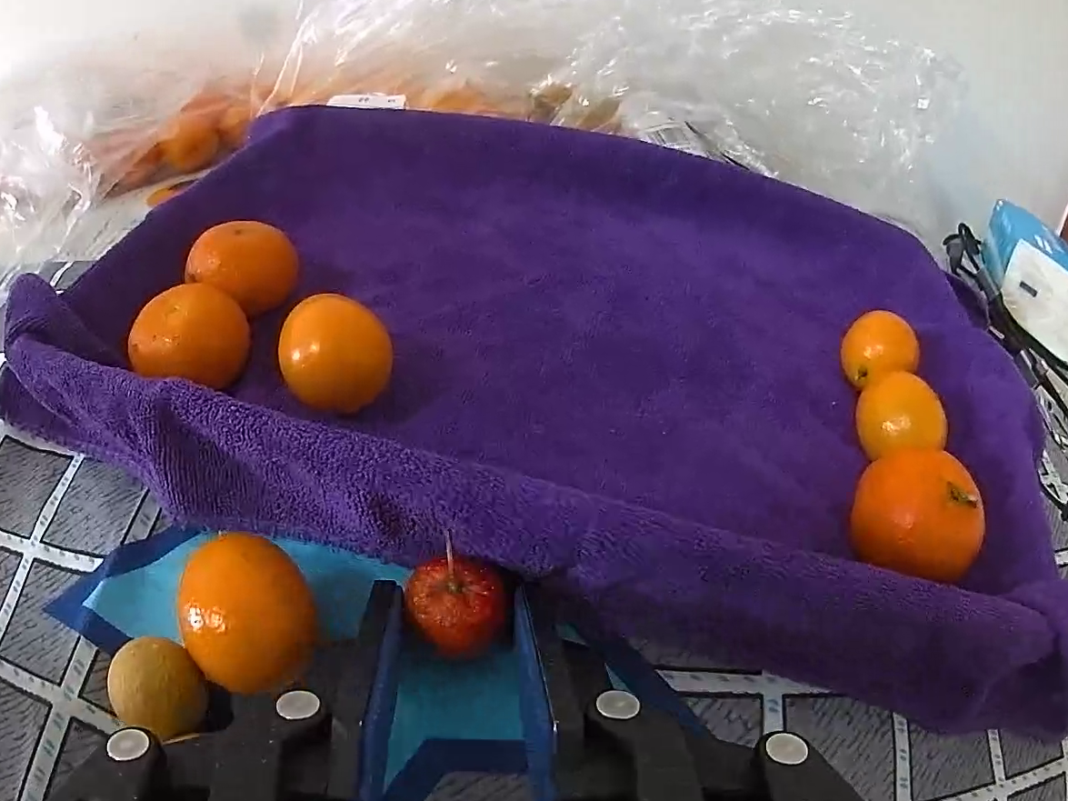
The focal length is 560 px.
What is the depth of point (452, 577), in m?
0.113
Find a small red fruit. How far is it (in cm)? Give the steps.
Position in the image: (456, 606)
Edges: (420, 564), (495, 639)
Apparent span = √((495 - 420)² + (639 - 564)²) = 106 px
True span ≈ 2.2 cm
Depth = focal length · true span / apparent span = 560 · 2.2 / 106 = 11.6 cm
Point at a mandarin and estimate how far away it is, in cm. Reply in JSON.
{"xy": [247, 613], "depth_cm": 10.2}
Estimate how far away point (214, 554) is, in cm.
10.9
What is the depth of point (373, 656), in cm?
9.0
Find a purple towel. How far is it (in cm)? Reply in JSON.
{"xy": [538, 275], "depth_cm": 20.3}
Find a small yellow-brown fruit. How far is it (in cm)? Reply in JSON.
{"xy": [158, 688], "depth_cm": 9.7}
